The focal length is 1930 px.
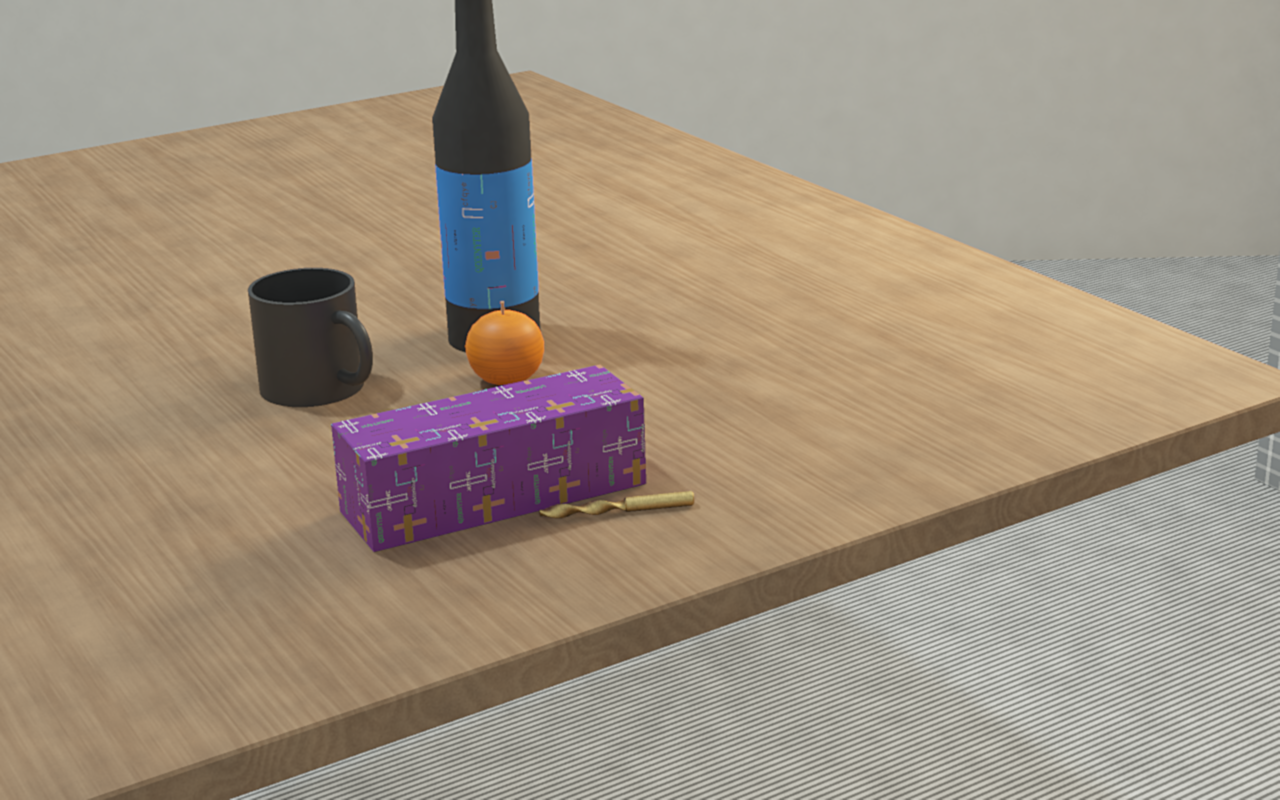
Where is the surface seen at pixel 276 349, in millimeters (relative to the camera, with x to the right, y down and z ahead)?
(-272, -38, 1446)

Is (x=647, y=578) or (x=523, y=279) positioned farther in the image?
(x=523, y=279)

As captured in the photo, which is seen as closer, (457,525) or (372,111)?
(457,525)

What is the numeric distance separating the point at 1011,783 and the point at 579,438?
4.933 ft

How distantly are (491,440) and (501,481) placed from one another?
0.03m

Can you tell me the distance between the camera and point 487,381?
4.855 feet

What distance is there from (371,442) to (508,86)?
0.37 meters

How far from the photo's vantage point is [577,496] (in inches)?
51.19

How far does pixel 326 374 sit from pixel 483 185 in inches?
7.46

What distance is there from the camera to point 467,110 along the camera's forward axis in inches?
57.96

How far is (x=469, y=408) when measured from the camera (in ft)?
4.22

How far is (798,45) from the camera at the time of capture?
4296mm

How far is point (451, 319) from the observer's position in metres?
1.55

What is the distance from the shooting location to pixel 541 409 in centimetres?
128.2

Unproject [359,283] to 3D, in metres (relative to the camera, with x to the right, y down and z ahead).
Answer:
(-0.248, -0.103, 1.708)

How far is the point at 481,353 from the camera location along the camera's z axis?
4.793 feet

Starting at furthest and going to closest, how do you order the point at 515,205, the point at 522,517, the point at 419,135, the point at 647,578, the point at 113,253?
the point at 419,135
the point at 113,253
the point at 515,205
the point at 522,517
the point at 647,578
